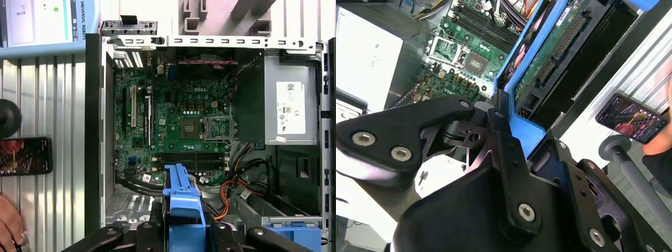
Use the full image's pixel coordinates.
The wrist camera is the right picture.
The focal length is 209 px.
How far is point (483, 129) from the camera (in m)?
0.112
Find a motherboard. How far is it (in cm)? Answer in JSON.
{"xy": [468, 58], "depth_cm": 41.1}
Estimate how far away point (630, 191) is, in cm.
183.4
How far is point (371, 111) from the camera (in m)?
0.323
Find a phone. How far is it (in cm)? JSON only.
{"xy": [631, 118], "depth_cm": 48.0}
